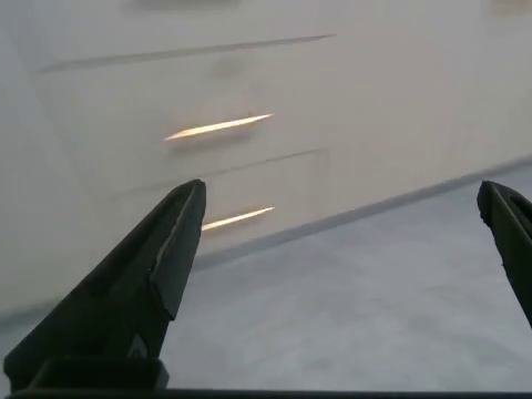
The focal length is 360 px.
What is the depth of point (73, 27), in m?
0.442
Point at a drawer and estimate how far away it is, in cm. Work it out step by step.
Position in the image: (67, 31)
Opposite edges: (10, 35), (313, 35)
Apparent span = 313 - 10 = 303 px
Actual span ≈ 40.1 cm
Depth = focal length × actual span / apparent span = 360 × 40.1 / 303 = 47.6 cm
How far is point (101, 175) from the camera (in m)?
0.583
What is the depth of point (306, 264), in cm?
92.7
